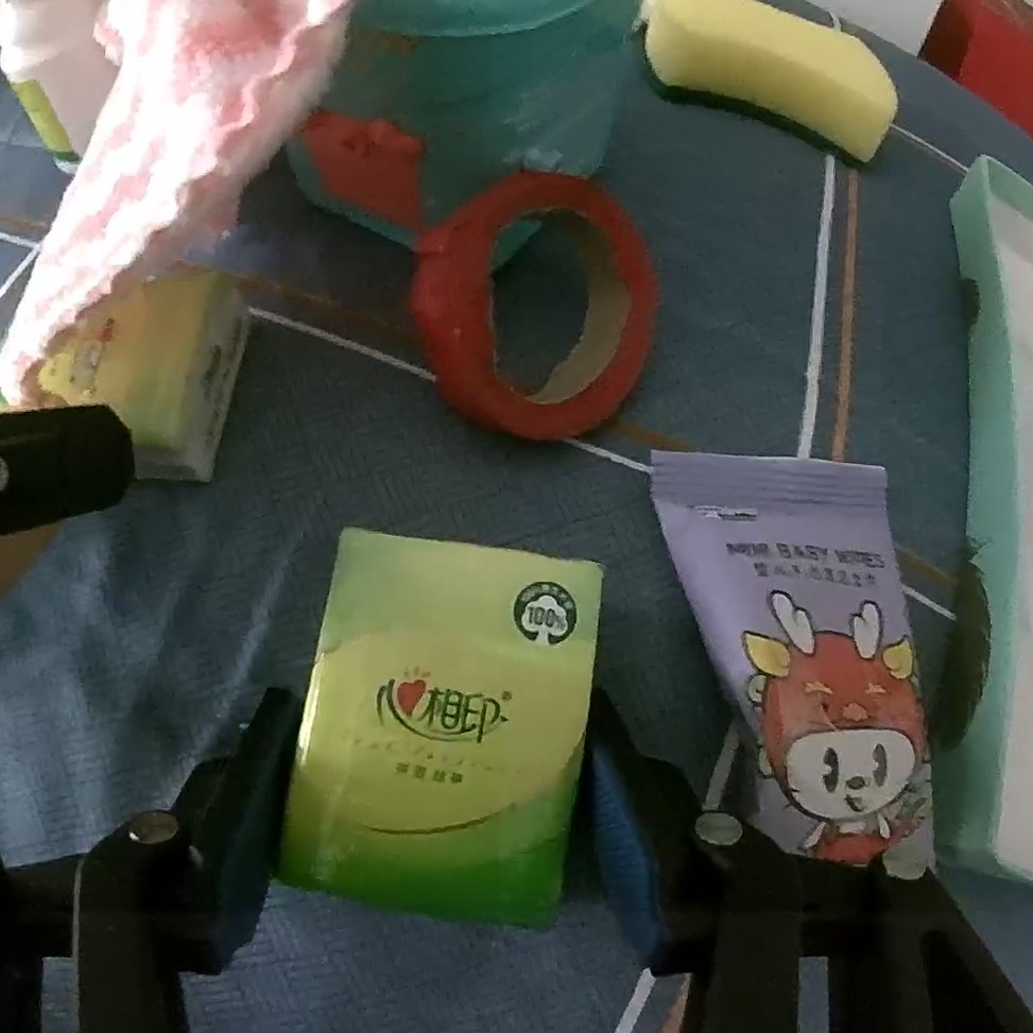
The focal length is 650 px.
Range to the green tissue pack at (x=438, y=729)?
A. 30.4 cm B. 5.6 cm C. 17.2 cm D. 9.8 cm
D
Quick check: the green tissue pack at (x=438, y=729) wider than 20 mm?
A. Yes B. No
A
